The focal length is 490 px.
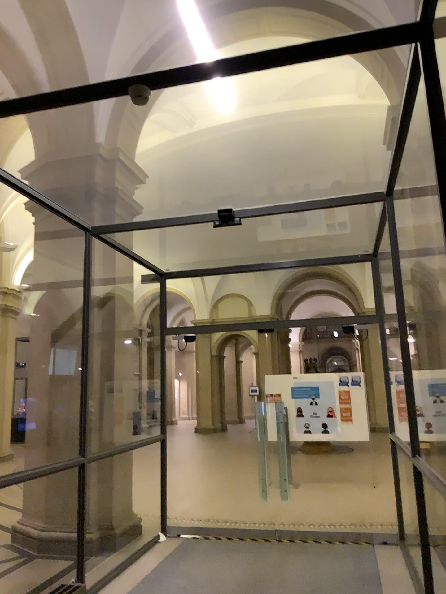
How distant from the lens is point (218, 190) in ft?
13.1

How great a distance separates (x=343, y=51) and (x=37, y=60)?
1.44 meters

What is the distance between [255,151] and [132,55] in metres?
1.23

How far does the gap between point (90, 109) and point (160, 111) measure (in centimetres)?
43

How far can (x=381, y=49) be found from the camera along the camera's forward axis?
2180mm

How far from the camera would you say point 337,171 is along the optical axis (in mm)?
3711

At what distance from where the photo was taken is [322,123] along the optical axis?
120 inches

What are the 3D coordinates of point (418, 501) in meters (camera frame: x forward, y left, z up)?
(3.57, -1.42, -1.52)

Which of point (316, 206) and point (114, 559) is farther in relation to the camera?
point (114, 559)

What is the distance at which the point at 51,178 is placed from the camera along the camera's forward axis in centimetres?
369

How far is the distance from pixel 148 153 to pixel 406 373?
2.51m

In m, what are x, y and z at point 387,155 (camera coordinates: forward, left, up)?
(3.44, -1.15, 0.94)

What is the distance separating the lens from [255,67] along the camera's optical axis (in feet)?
7.81

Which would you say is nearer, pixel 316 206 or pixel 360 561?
pixel 316 206

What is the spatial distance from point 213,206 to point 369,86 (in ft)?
6.13

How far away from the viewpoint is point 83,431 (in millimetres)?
4352

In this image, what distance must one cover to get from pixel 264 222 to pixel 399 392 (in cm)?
198

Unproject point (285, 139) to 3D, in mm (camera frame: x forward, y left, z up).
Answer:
(3227, -416, 990)

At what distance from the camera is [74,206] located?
13.9 feet

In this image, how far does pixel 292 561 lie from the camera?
470 centimetres

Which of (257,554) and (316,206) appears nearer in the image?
(316,206)
